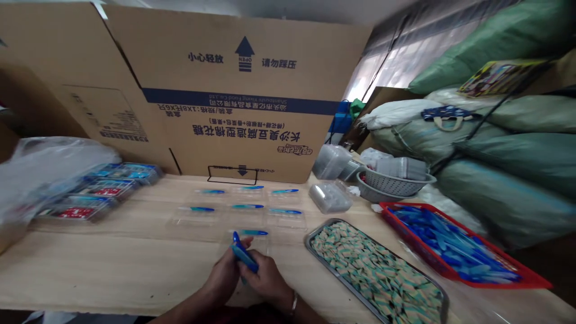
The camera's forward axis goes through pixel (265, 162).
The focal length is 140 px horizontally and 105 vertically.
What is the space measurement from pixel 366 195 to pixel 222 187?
685 mm

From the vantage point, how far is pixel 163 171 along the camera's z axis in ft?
2.441

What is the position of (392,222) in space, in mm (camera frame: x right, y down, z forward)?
(481, 302, 540)

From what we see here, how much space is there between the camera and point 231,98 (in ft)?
1.501

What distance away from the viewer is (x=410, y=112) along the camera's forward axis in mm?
966

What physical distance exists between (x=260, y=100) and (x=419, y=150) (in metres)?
1.062

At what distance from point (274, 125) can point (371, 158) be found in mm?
489

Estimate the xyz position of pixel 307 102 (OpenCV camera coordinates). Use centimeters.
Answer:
(13.2, -25.7, 45.6)

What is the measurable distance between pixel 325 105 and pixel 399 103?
109.2 centimetres

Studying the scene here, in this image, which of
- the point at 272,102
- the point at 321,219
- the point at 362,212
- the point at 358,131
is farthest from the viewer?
the point at 358,131

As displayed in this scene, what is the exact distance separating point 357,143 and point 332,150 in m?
1.072

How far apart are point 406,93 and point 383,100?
0.466ft

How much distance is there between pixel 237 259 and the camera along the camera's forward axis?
29.0 centimetres

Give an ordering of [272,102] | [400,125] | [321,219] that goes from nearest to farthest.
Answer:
[272,102], [321,219], [400,125]

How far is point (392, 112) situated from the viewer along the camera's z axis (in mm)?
1051

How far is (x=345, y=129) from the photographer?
1673 millimetres

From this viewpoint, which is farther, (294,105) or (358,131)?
(358,131)

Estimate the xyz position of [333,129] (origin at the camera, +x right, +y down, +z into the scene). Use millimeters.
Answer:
(786, -511, 1666)

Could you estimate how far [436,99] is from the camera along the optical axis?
0.940 m

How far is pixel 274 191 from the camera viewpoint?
0.662 m

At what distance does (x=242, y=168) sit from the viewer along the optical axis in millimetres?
687

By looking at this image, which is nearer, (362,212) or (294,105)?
(294,105)

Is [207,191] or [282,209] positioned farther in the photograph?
[207,191]
